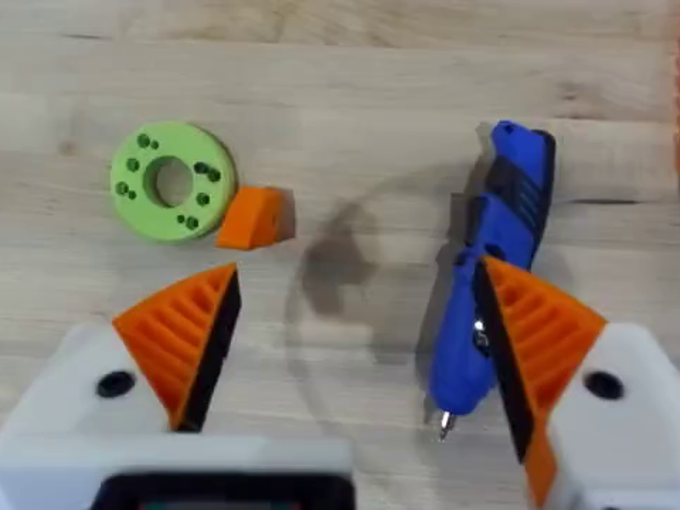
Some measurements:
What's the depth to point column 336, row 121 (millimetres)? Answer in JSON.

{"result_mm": 383}

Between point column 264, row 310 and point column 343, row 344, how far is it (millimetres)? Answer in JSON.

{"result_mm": 66}

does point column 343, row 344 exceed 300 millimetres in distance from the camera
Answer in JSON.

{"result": true}

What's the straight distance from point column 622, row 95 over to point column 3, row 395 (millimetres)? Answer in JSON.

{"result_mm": 526}

